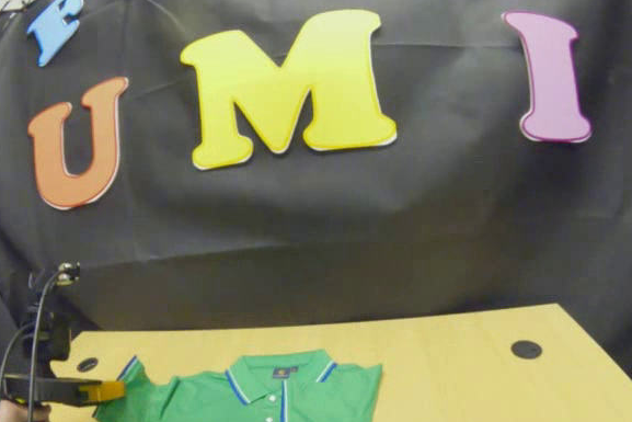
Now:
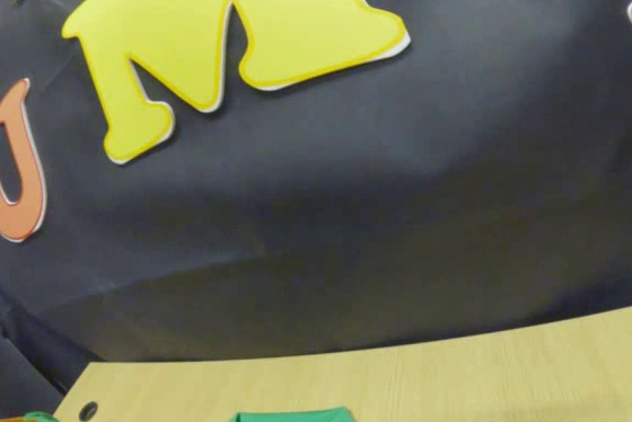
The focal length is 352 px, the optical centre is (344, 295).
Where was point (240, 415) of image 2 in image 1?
[244, 357]
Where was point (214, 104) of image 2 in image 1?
[282, 149]
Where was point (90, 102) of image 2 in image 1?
[188, 119]
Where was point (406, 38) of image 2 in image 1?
[395, 135]
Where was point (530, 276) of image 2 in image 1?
[442, 277]
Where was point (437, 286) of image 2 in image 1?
[385, 278]
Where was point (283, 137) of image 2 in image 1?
[317, 178]
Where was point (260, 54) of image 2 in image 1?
[318, 127]
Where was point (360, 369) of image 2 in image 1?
[329, 332]
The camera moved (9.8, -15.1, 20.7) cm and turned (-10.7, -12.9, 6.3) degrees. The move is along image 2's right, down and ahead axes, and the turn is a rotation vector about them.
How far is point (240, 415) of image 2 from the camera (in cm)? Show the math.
Match in image 1: (244, 357)
Lens distortion: too large to triangulate
Estimated depth: about 39.6 cm
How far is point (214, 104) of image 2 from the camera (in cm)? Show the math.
Match in image 1: (282, 149)
Lens distortion: too large to triangulate
Estimated depth: about 26.7 cm
